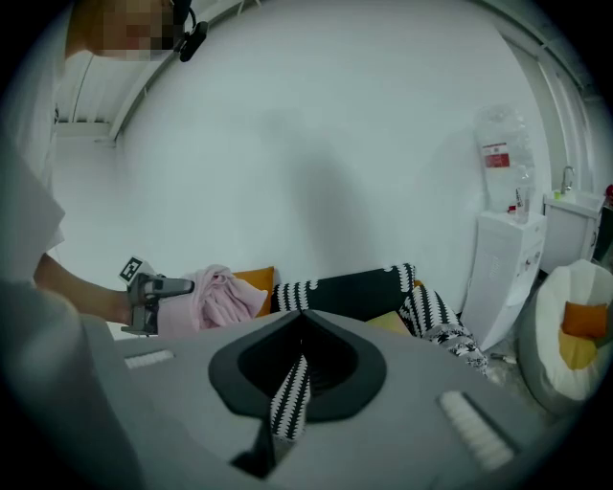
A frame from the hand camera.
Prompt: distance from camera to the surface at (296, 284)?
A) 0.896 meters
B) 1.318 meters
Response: A) 0.896 meters

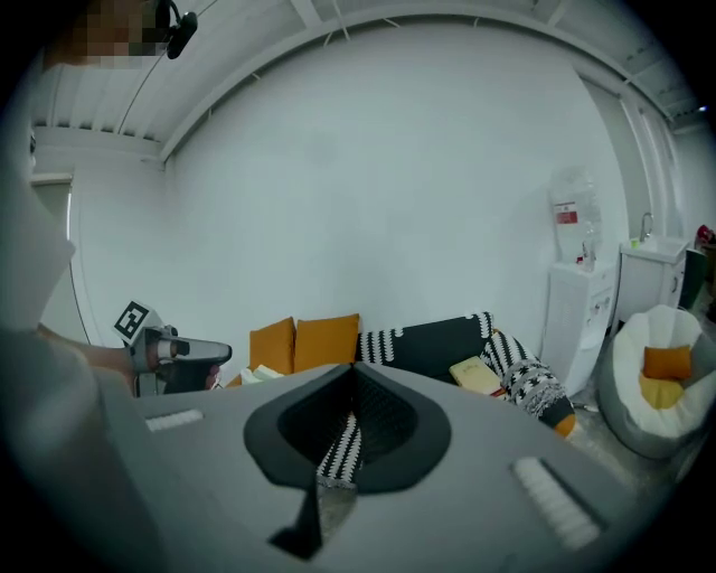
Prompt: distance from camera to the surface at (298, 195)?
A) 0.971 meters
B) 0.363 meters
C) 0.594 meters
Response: A) 0.971 meters

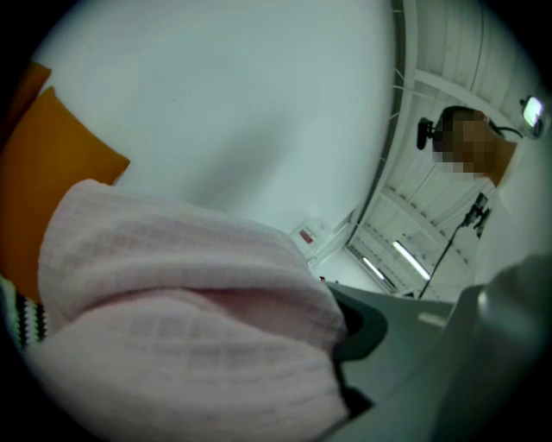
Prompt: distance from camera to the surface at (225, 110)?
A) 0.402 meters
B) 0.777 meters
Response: A) 0.402 meters

